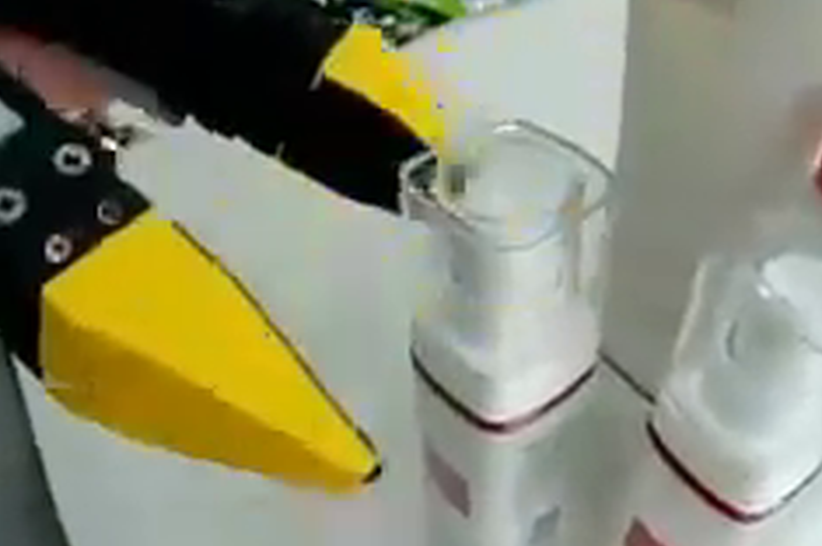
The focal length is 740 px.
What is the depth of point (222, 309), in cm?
9.2
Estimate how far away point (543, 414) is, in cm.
13.3
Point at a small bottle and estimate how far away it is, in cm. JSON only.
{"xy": [487, 250], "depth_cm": 10.8}
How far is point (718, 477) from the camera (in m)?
0.110
